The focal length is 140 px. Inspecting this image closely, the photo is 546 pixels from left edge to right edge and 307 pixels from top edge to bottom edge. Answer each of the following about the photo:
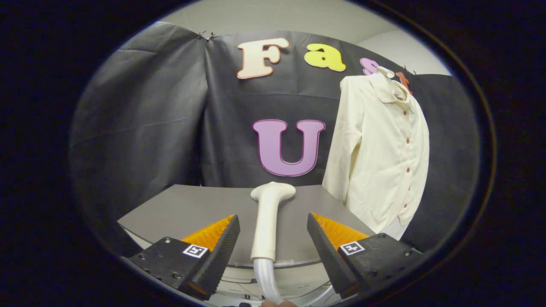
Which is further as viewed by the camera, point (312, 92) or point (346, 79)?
point (312, 92)

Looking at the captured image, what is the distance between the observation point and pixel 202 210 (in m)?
0.262

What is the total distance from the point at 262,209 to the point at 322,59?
2.680ft

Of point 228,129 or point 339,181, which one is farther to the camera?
point 228,129

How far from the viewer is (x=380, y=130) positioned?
0.879ft

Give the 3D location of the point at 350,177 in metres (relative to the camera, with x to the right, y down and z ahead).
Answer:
(0.172, 0.049, 0.289)

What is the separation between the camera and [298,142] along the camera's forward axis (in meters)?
0.605

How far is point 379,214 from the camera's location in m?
0.281

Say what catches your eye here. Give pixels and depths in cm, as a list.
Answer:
- grey table (191, 208): 26.4 cm
- cream shirt (379, 154): 27.2 cm

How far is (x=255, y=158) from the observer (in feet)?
2.084

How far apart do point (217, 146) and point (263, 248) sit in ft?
1.749

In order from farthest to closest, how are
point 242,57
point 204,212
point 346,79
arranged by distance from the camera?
point 242,57, point 346,79, point 204,212

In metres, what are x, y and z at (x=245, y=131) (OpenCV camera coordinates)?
(-0.139, -0.143, 0.601)

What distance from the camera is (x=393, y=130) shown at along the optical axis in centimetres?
27.1

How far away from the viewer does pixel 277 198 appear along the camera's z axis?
269 millimetres

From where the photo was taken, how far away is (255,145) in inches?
24.41

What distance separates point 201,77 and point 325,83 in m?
0.589

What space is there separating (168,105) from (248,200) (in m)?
0.476
